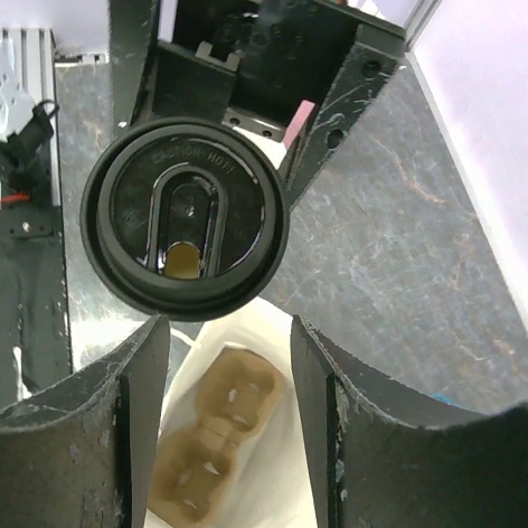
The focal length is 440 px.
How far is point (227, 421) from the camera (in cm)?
53.6
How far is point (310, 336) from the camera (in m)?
0.125
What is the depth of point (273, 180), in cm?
18.5
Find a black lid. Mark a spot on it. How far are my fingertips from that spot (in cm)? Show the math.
Where the fingertips would meet: at (229, 330), depth ≈ 14.9 cm
Black lid: at (184, 189), depth ≈ 18.0 cm
Ahead = object depth - fingertip depth = 18.0 - 14.9 = 3.1 cm
Right of the fingertips ≈ -1.9 cm
Down from the fingertips ≈ -5.3 cm
Straight-line distance = √(ahead² + right² + down²) = √(3.1² + (-1.9)² + (-5.3)²) = 6.4 cm
